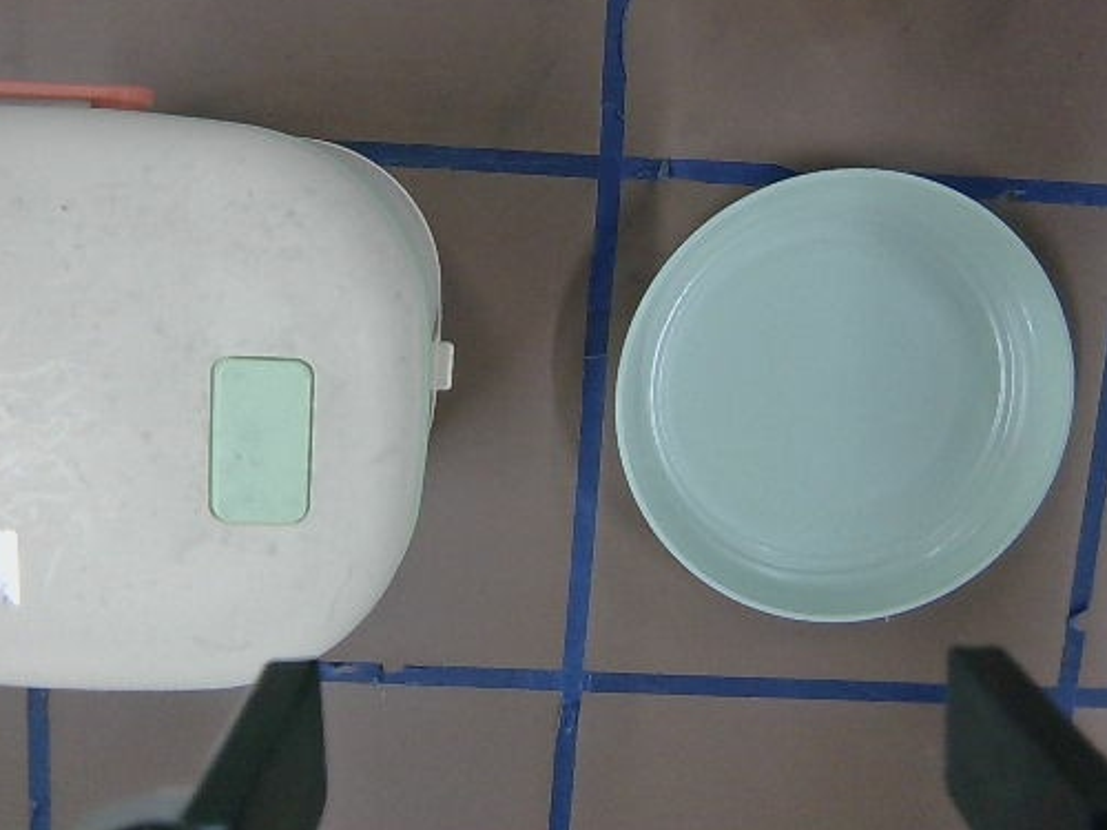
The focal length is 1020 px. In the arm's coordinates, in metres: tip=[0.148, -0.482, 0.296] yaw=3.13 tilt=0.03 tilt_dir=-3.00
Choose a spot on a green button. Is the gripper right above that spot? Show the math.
Green button: at (264, 397)
Going straight down, the gripper lands at: (560, 375)
Gap right in the picture ≈ -0.083 m
Gap up in the picture ≈ 0.025 m (as if seen from straight overhead; perspective puts the point's pixel below the landing spot)
Picture right, in the arm's axes = (cos(yaw), sin(yaw)) = (cos(3.13), sin(3.13)) = (-1.000, 0.012)
Picture up, in the arm's axes = (-sin(yaw), cos(yaw)) = (-0.012, -1.000)
Move = gap right · picture right + gap up · picture up = -0.083 · (-1.000, 0.012) + 0.025 · (-0.012, -1.000) = (0.083, -0.026) m
Goal = tip + move = (0.148, -0.482) + (0.083, -0.026) = (0.231, -0.508) m
Length of the move = √(0.083² + (-0.026)²) = 0.087 m
Lined up (within 0.02 m)? 0.087 ≥ 0.02, so no
